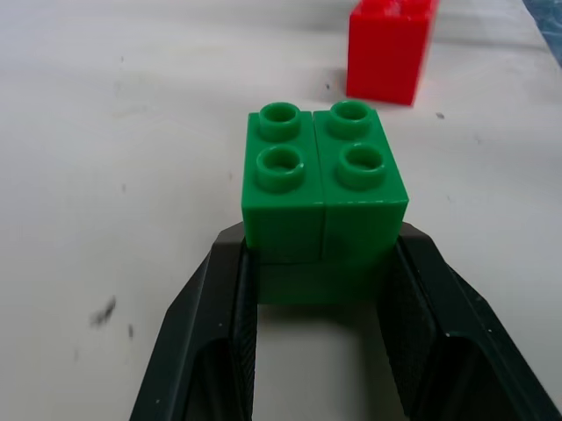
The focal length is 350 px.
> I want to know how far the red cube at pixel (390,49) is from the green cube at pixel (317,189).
3.7 in
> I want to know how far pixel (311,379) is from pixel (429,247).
1.6 in
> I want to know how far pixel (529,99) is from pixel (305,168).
5.3 in
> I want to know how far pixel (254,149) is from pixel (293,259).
1.1 in
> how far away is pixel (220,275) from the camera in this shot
2.8 in
